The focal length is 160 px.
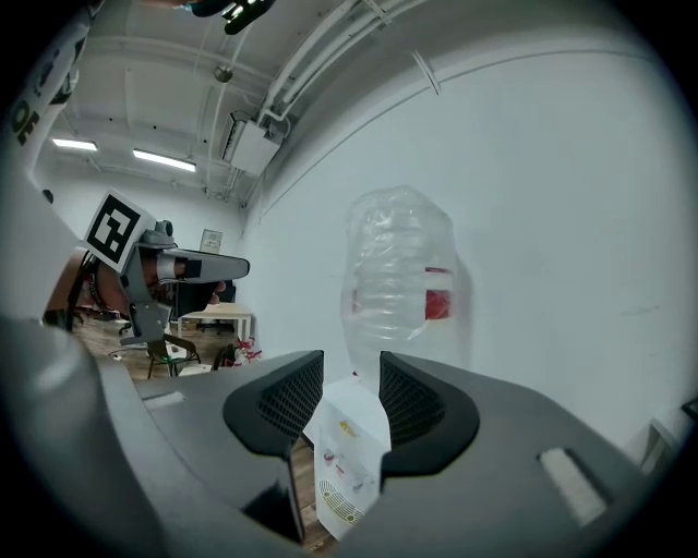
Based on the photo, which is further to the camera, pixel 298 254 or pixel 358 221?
pixel 298 254

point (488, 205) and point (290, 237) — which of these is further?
point (290, 237)

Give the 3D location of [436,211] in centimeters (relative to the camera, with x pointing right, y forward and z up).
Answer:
(18.6, 31.7, 12.7)

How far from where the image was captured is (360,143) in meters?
0.844

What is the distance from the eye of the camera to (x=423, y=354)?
0.899 feet

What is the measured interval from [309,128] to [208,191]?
286.3 centimetres

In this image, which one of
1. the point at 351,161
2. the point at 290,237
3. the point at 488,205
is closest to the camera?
the point at 488,205

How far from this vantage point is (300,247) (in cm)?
113.9

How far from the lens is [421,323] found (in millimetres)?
279

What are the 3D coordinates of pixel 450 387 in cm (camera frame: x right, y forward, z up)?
(4.5, 5.7, -5.2)

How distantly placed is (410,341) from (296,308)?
2.983ft

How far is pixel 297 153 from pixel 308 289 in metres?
1.764

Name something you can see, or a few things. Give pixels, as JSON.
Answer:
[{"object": "dispenser", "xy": [346, 458]}]

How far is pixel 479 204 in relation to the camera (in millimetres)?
395

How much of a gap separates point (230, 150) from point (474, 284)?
301.2 centimetres

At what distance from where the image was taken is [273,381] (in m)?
0.065

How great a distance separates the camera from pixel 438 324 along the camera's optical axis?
28.4cm

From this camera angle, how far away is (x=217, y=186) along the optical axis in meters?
2.839
